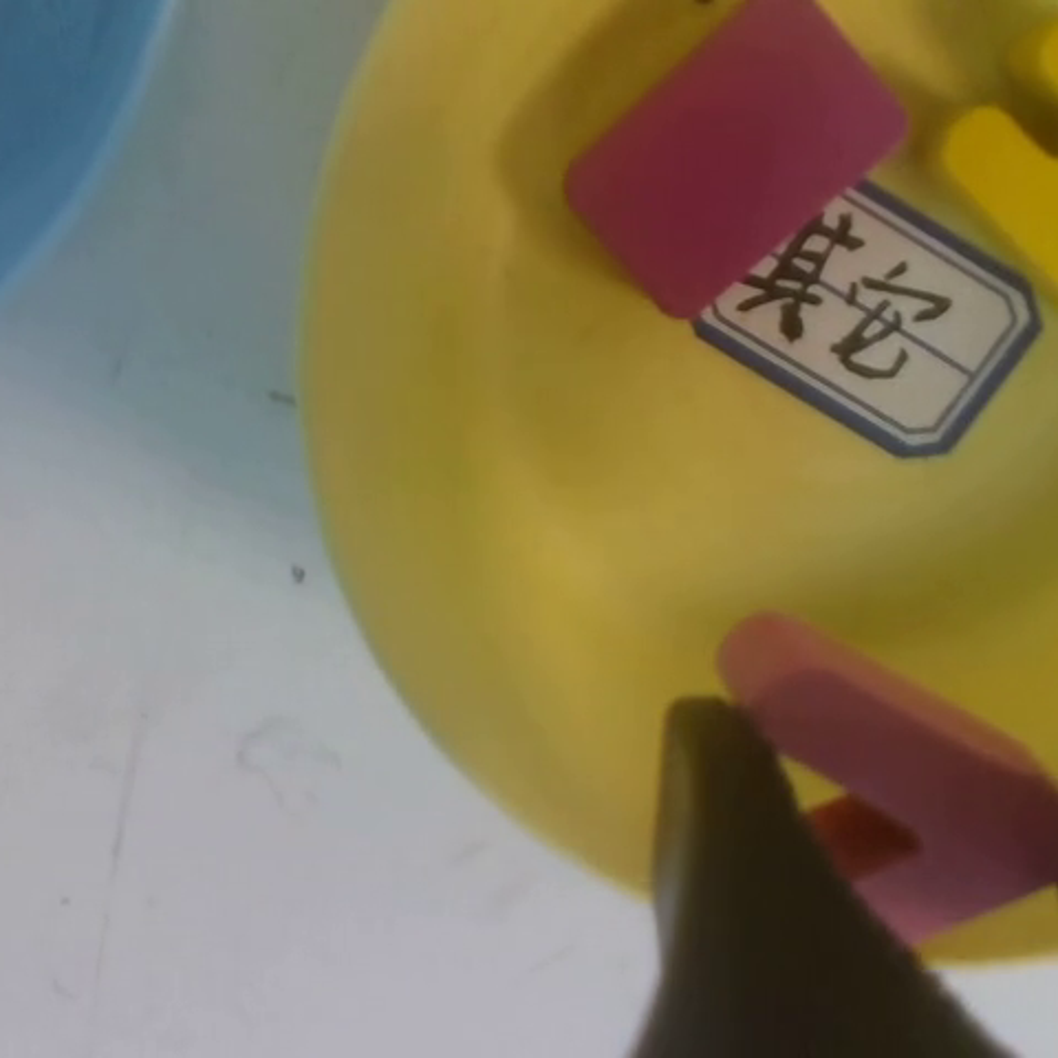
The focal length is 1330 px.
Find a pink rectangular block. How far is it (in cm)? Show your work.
Location: (737, 153)
Edges: (668, 76), (799, 228)
Apparent size = √((799 - 668)² + (228 - 76)²) = 201 px
Real size ≈ 2.2 cm
Depth = focal length × real size / apparent size = 1330 × 2.2 / 201 = 14.6 cm
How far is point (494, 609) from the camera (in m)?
0.156
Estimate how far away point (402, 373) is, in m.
0.144
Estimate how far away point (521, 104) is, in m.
0.153
